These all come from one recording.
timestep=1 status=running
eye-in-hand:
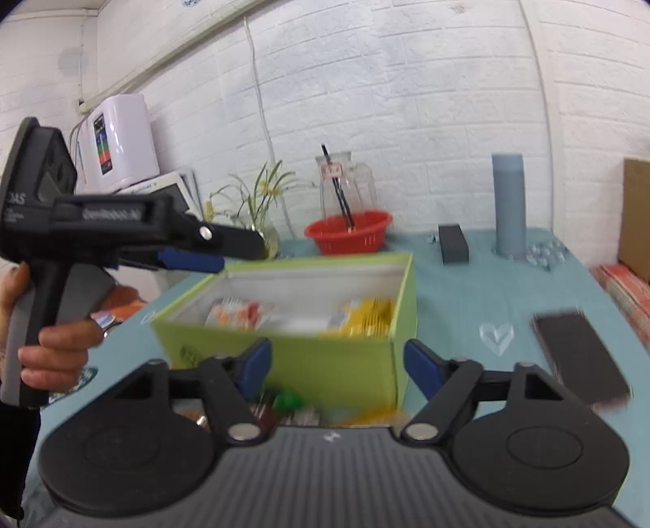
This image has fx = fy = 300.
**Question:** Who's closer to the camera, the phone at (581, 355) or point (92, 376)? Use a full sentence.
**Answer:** Of the phone at (581, 355) and point (92, 376), the one in front from the camera's view is the phone at (581, 355).

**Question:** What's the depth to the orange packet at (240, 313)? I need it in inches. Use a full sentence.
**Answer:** Looking through the camera, the orange packet at (240, 313) is about 13.9 inches away.

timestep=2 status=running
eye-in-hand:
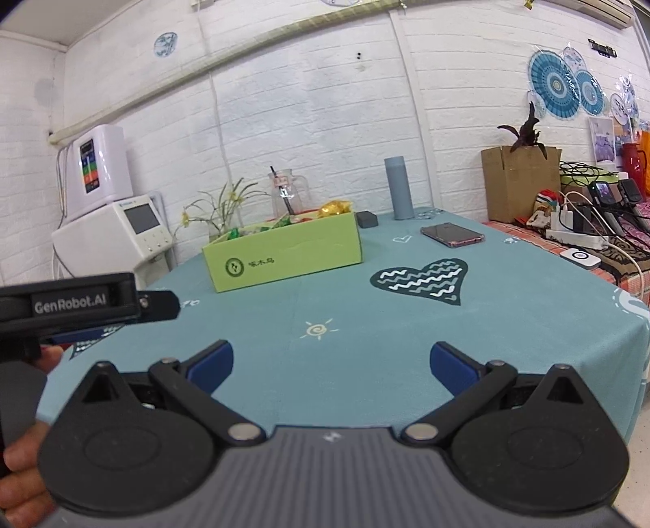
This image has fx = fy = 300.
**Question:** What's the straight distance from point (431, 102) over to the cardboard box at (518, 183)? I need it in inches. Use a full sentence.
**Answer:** The straight-line distance between point (431, 102) and the cardboard box at (518, 183) is 15.8 inches.

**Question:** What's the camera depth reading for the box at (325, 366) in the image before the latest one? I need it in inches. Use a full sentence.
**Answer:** The distance from the camera to the box at (325, 366) in the image before the latest one is 9.2 inches.

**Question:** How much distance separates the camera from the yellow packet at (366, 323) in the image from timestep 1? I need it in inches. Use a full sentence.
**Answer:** Along the camera's viewing axis, the yellow packet at (366, 323) in the image from timestep 1 is 12.4 inches out.

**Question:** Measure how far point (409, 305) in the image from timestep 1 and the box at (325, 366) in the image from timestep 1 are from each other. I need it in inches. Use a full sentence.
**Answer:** The estimated distance from the box at (325, 366) in the image from timestep 1 to point (409, 305) in the image from timestep 1 is 4.3 inches.

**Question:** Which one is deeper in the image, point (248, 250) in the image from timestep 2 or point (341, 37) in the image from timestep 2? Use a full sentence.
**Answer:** Looking at point (341, 37) in the image from timestep 2 and point (248, 250) in the image from timestep 2, the one further back is point (341, 37) in the image from timestep 2.

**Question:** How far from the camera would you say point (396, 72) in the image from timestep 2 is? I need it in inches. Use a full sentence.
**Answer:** Relative to the camera, point (396, 72) in the image from timestep 2 sits at a depth of 33.6 inches.

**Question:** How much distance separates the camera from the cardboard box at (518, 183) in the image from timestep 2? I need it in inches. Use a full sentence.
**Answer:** The distance between the lens and the cardboard box at (518, 183) in the image from timestep 2 is 32.1 inches.

